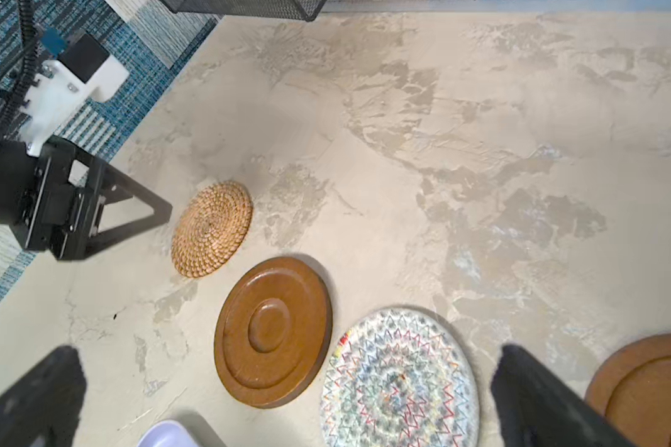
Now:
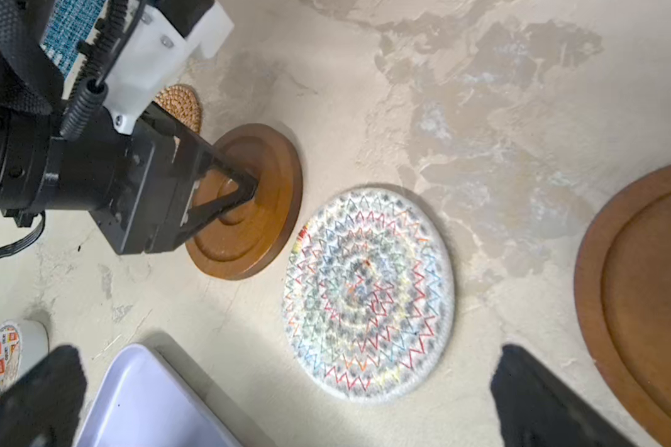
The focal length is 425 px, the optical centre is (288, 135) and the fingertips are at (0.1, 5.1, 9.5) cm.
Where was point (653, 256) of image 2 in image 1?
[645, 409]
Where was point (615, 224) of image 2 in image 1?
[615, 377]
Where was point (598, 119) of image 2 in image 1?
[603, 285]
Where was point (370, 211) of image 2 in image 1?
[407, 330]
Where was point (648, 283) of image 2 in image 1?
[641, 432]
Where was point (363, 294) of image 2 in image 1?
[397, 405]
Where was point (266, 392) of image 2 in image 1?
out of view
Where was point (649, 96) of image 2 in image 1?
[644, 274]
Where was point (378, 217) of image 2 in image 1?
[415, 336]
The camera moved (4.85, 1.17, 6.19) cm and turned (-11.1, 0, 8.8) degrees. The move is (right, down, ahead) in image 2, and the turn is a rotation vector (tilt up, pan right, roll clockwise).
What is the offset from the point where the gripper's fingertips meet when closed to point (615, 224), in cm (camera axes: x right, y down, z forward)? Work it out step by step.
In image 1: (615, 377)
Lens distortion: small
With the camera's turn undone = (615, 377) rotated by (11.1, 0, -8.8) degrees = (616, 231)
Disparity in y = 231 - 224 = 7 px, too small to triangulate
Depth by eye ≈ 17.8 cm
Right of the camera ≈ 13.8 cm
Down from the camera ≈ 3.5 cm
From the fingertips = (right, down, depth) - fingertips = (13.8, 3.5, 17.8) - (0.1, 5.1, 9.5) = (13.7, -1.6, 8.3) cm
Between the fingers? no
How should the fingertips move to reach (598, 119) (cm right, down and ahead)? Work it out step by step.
In image 1: (603, 285)
Lens distortion: small, but non-square pixels can throw off triangulation
Depth by eye ≈ 20.5 cm
Right of the camera = (x - centre x) · depth / focal length = (598 - 288) · 20.5 / 425 = 15.0 cm
Down from the camera = (y - centre y) · depth / focal length = (119 - 135) · 20.5 / 425 = -0.8 cm
From the fingertips = (right, down, depth) - fingertips = (15.0, -0.8, 20.5) - (0.1, 5.1, 9.5) = (14.9, -5.9, 11.0) cm
Between the fingers? no
